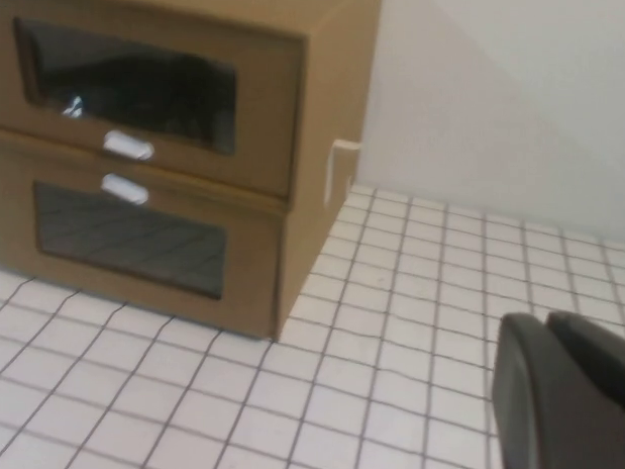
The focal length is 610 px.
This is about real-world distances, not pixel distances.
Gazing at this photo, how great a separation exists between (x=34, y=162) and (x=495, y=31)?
0.478m

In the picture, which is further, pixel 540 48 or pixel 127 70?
pixel 540 48

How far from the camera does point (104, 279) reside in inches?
21.75

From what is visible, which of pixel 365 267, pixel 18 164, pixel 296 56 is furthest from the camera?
pixel 365 267

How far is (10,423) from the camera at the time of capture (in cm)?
44.4

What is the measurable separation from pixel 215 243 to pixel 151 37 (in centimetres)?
16.4

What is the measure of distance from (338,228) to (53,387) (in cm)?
35.5

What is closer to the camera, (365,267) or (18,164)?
(18,164)

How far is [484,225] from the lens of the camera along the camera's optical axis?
75.2 centimetres

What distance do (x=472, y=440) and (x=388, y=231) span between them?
295mm

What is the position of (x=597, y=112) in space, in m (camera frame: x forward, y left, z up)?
(0.677, -0.311, 0.133)

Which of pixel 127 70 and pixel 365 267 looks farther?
pixel 365 267

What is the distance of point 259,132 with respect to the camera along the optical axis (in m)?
0.440

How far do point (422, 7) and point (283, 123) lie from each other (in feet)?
1.051

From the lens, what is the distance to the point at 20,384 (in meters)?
0.475

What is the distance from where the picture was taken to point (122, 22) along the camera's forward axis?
425 millimetres

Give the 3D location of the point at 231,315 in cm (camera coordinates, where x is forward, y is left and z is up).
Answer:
(53.2, 7.1, -7.1)

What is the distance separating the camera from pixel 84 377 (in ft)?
1.597

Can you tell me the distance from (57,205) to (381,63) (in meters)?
0.390

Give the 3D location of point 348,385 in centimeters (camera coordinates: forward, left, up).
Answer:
(50.7, -3.0, -12.6)

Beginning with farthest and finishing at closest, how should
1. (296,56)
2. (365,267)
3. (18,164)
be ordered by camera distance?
(365,267) > (18,164) > (296,56)

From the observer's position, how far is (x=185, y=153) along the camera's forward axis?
18.30 inches

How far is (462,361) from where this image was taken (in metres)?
0.546
